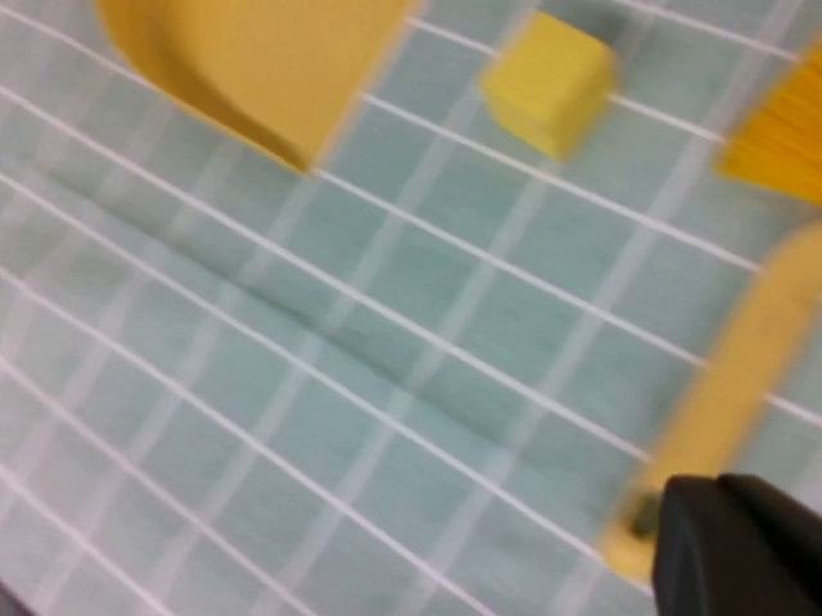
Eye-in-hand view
Am I right that the cube is wider than 0.03 m?
yes
How do the dustpan and the cube compare, which is closer to the camera? Use a full sentence.
The dustpan and the cube differ in depth, and the closer of them is the cube.
please estimate depth for the brush handle
(Unit: m) Use a full sentence.
The brush handle has a depth from the camera of 0.258 m.
